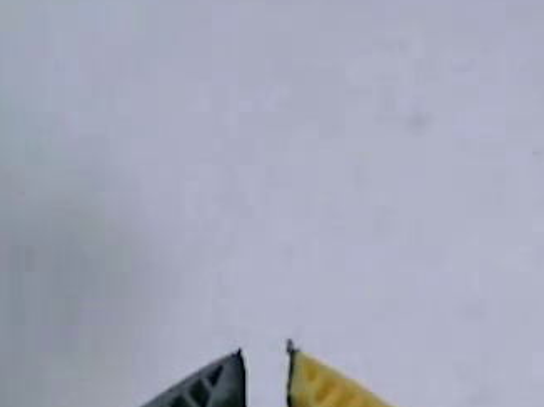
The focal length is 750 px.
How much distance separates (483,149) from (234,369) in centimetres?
11.9

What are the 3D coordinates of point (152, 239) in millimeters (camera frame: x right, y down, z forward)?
(-29, 9, 183)

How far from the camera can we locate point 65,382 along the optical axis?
16.7cm

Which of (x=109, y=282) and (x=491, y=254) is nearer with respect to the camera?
(x=109, y=282)

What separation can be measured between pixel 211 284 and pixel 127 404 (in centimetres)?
3.4

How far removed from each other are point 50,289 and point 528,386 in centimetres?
12.1

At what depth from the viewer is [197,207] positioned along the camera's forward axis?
0.189 metres

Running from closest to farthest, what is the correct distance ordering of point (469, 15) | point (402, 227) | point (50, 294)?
point (50, 294)
point (402, 227)
point (469, 15)

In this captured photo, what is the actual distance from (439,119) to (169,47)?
77 millimetres

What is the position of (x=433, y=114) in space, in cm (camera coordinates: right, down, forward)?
(4.5, -2.5, 21.3)

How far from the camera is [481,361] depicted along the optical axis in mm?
190

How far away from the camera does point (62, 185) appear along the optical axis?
18.4 cm

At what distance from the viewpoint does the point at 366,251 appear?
0.194m

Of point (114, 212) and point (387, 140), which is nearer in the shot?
point (114, 212)

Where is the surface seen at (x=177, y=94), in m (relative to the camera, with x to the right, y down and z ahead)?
(-0.024, -0.028, 0.199)

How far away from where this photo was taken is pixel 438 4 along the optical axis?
0.227 meters

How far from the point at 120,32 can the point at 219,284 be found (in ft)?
0.237

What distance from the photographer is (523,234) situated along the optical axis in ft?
0.674

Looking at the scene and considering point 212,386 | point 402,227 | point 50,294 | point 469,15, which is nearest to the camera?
point 212,386

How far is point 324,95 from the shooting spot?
208 millimetres

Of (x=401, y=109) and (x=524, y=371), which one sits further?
(x=401, y=109)

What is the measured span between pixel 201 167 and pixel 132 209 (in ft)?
0.068

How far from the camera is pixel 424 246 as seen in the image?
0.198 metres
